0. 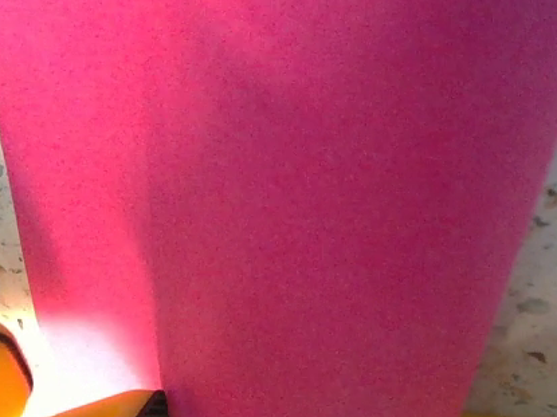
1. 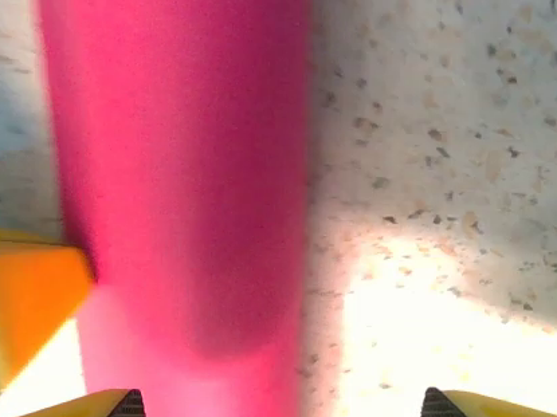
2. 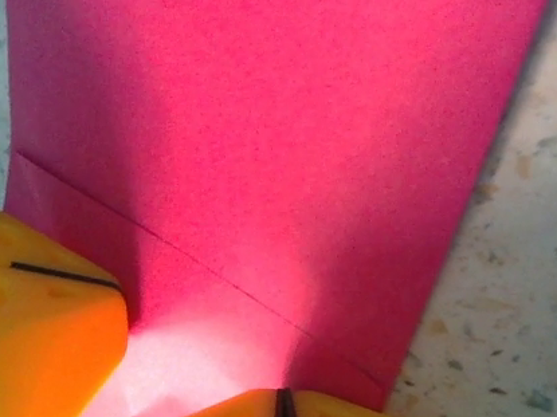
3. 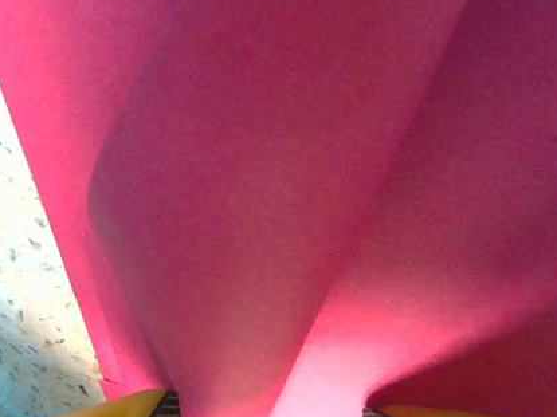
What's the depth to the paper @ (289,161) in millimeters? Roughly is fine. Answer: 68
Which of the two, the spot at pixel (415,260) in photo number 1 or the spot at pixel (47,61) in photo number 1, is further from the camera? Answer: spot at pixel (47,61) in photo number 1
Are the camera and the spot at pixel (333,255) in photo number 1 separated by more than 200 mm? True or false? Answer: False
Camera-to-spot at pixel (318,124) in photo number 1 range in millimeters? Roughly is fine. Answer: 113
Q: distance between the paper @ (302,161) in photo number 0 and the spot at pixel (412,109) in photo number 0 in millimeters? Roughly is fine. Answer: 15
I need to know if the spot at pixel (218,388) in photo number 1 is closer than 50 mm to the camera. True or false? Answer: False
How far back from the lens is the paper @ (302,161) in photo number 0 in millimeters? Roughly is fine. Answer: 67
